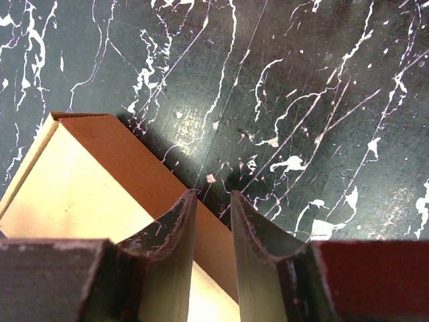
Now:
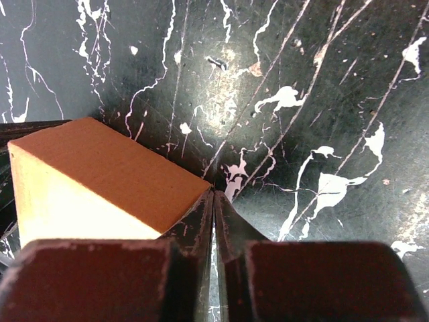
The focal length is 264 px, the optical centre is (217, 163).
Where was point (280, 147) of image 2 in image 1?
[286, 198]
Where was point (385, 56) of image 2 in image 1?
[358, 145]
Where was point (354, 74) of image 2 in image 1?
[340, 153]
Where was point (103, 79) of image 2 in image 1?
[144, 132]
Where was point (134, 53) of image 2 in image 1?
[178, 117]
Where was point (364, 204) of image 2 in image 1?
hidden
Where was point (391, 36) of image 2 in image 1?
[361, 134]
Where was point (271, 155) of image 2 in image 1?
[278, 204]
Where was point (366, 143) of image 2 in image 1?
[346, 199]
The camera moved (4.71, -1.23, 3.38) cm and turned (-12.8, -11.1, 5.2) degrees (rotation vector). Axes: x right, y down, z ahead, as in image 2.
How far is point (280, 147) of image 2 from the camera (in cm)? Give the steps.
Match in image 1: (286, 198)
Lens distortion: small
Corrected for the turn = (286, 198) rotated by (12.8, 11.1, -5.2) degrees = (345, 130)
Disparity in x = 345 − 280 = 65 px
Pixels from centre = 345 − 217 = 128 px
Depth = (focal length × move right − pixels from centre × move ahead) ÷ disparity = (264 × 4.71 − 128 × 3.38) ÷ 65 = (1243.44 − 432.64) ÷ 65 = 810.8 ÷ 65 = 12.5 cm
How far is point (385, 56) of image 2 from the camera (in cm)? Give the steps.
Match in image 1: (358, 145)
Lens distortion: small
Corrected for the turn = (358, 145) rotated by (12.8, 11.1, -5.2) degrees = (437, 58)
Disparity in x = 437 − 385 = 52 px
Pixels from centre = 437 − 217 = 220 px
Depth = (focal length × move right − pixels from centre × move ahead) ÷ disparity = (264 × 4.71 − 220 × 3.38) ÷ 52 = (1243.44 − 743.6) ÷ 52 = 499.84 ÷ 52 = 9.6 cm
